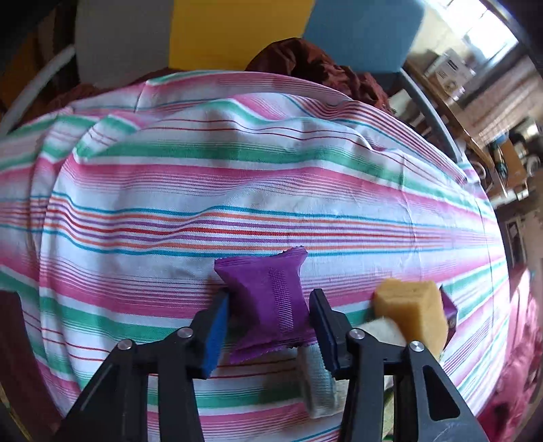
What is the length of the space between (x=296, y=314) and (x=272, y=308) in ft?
0.046

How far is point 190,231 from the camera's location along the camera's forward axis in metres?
0.125

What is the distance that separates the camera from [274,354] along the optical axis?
12.1 cm

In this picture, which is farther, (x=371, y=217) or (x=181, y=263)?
(x=371, y=217)

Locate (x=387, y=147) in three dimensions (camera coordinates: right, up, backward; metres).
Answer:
(0.132, 0.101, -0.192)

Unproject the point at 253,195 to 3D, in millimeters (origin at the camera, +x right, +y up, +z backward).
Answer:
(-11, 28, -138)

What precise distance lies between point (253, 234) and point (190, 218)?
0.043 metres

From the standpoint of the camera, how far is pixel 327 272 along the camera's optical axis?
0.486ft

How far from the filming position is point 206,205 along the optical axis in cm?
13.3

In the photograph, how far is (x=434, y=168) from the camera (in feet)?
0.787

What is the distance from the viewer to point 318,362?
0.099 metres

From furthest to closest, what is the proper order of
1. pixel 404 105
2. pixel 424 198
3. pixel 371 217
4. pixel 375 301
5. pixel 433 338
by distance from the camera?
1. pixel 404 105
2. pixel 424 198
3. pixel 371 217
4. pixel 375 301
5. pixel 433 338

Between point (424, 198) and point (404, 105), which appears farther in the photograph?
point (404, 105)

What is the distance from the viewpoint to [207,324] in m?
0.083

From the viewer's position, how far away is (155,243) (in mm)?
120

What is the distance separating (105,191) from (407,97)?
1394 millimetres

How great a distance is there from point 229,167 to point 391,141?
7.51 inches
